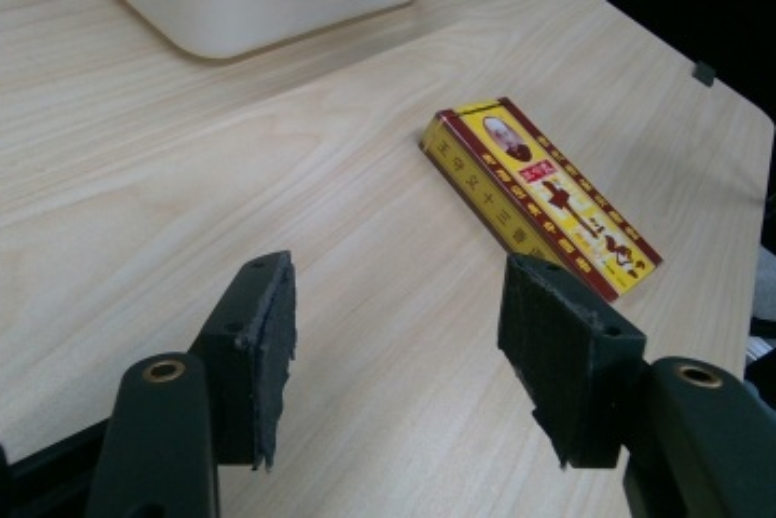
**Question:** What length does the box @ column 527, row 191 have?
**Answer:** Around 11.8 centimeters long.

